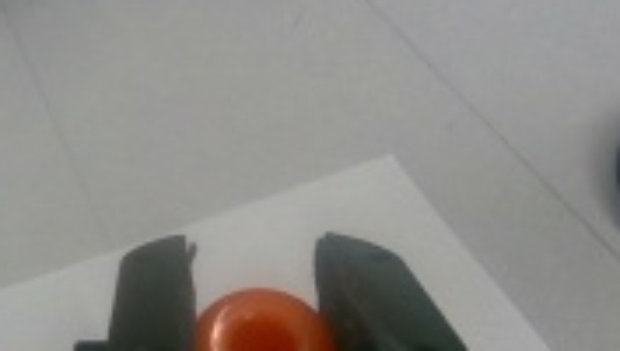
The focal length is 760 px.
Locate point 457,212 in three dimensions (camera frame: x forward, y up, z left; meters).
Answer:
(0.168, -0.008, -0.030)

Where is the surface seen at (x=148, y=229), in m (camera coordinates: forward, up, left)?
(0.160, -0.012, 0.035)

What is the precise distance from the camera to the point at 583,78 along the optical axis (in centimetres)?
19.9

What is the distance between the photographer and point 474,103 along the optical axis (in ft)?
0.629

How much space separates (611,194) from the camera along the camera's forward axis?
173 mm

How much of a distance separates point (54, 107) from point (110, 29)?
0.107 feet

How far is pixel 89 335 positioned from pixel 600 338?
9.6 cm

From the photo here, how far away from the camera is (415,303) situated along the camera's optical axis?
8.4 centimetres

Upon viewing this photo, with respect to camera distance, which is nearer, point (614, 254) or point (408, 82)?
point (614, 254)

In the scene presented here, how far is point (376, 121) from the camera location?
18.6 cm

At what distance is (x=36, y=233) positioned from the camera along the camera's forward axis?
0.515 feet

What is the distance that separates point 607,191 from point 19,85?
0.140 metres

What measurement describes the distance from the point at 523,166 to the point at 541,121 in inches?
0.63

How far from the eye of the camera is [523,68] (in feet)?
0.660

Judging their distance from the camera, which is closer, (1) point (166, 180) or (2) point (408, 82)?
(1) point (166, 180)

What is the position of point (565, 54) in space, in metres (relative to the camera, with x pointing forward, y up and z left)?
(0.205, 0.029, -0.062)

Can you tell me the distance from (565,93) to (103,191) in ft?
0.367

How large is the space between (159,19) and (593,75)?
0.111 metres

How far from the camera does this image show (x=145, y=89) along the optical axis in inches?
7.51

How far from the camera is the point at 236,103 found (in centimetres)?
18.8
